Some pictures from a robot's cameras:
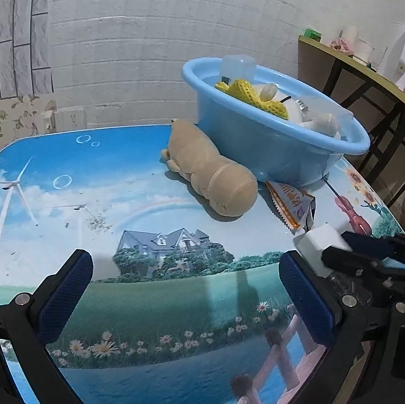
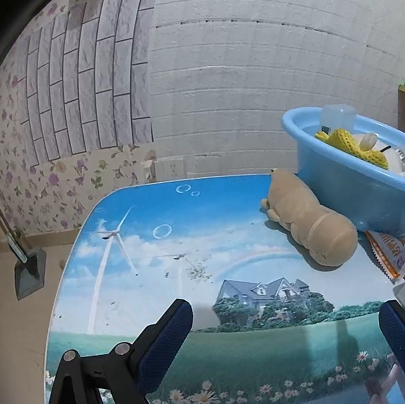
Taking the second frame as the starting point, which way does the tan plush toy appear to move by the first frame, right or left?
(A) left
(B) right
(A) left
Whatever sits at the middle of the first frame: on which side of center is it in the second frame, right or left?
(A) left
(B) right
(B) right
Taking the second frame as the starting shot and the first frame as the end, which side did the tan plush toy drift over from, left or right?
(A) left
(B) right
(B) right
